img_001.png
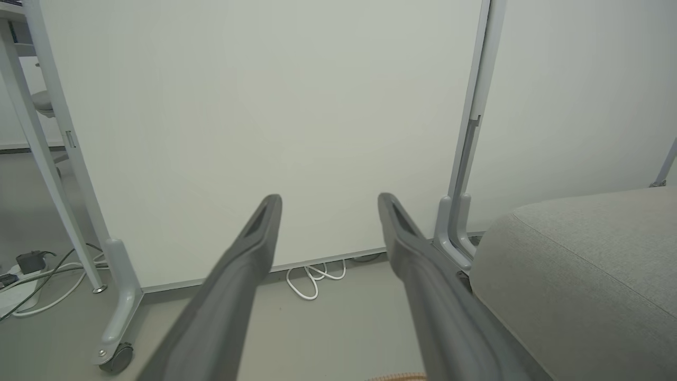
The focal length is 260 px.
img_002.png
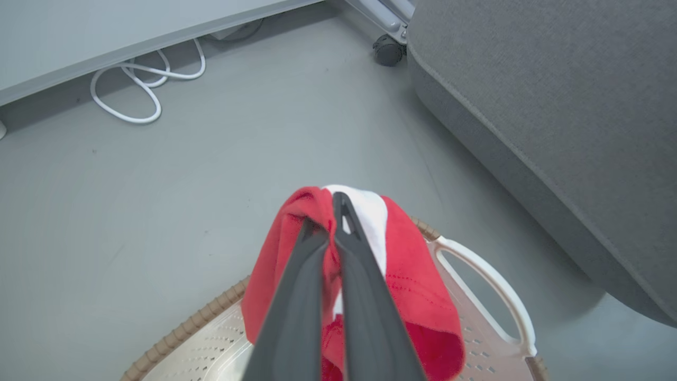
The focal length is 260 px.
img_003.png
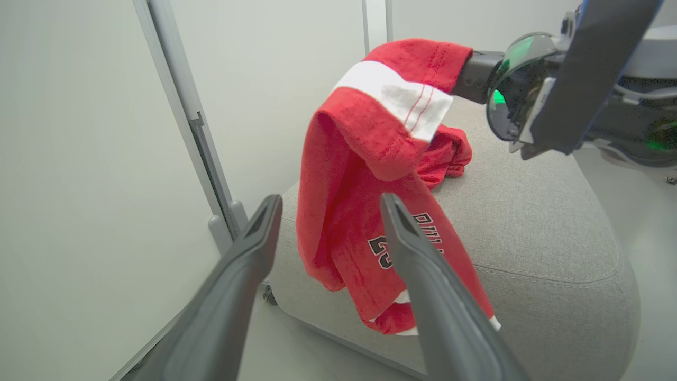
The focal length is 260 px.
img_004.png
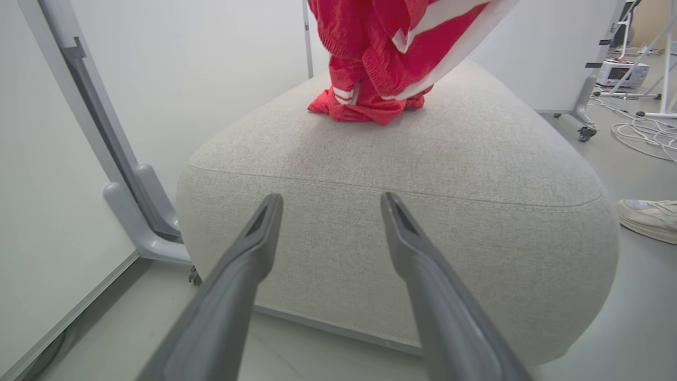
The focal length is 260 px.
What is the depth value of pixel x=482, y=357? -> 4.8 cm
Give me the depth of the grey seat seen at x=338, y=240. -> 28.2 cm
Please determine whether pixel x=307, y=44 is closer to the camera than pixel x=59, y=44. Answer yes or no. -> no
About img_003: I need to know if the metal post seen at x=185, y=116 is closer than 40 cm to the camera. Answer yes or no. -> no
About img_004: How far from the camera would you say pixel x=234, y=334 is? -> 6.3 cm
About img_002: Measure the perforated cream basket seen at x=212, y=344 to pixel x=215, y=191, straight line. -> 20.8 cm
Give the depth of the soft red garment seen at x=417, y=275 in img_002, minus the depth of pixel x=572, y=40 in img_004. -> -96.9 cm
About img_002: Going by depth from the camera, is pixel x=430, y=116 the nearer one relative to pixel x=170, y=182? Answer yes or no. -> no
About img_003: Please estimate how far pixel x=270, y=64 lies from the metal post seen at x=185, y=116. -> 33.4 cm
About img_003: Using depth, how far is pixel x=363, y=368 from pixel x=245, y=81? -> 76.9 cm
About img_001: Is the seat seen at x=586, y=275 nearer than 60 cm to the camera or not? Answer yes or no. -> yes
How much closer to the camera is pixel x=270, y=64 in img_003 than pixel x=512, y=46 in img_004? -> 34.8 cm
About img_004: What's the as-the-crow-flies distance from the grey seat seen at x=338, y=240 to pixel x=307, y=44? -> 138.1 cm
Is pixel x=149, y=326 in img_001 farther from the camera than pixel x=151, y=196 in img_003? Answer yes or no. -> yes
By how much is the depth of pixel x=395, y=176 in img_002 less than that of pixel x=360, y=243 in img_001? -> 39.1 cm
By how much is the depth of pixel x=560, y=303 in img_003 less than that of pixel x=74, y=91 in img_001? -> 22.6 cm
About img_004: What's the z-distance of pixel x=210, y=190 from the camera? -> 32.7 cm
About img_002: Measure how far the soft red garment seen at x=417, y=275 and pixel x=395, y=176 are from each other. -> 34.6 cm
